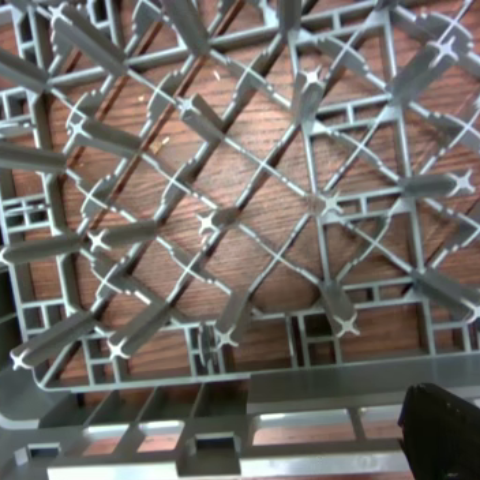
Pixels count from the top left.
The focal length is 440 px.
Straight-line range from the fingertips to the grey dish rack at [126, 427]: 17.2 cm.
